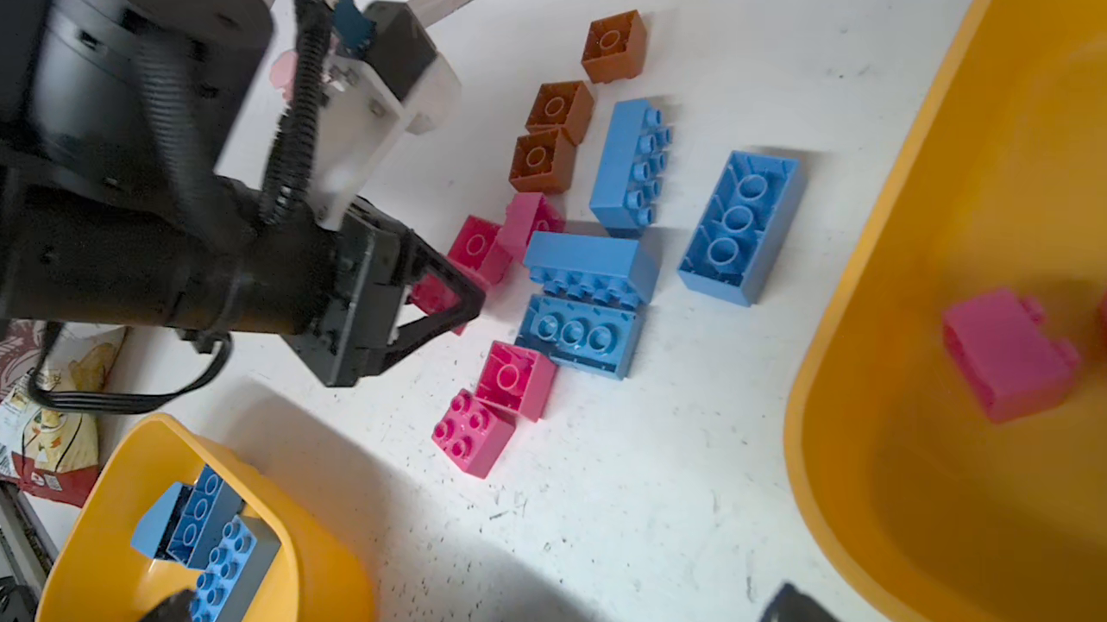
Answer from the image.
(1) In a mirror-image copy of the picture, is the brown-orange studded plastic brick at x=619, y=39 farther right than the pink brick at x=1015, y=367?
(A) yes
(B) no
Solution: A
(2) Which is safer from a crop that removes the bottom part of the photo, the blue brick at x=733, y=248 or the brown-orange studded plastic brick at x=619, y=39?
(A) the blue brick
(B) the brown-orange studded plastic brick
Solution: B
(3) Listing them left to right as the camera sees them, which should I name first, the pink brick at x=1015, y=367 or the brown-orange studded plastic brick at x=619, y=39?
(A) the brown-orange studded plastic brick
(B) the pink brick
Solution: A
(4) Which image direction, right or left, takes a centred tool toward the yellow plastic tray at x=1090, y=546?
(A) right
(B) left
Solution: A
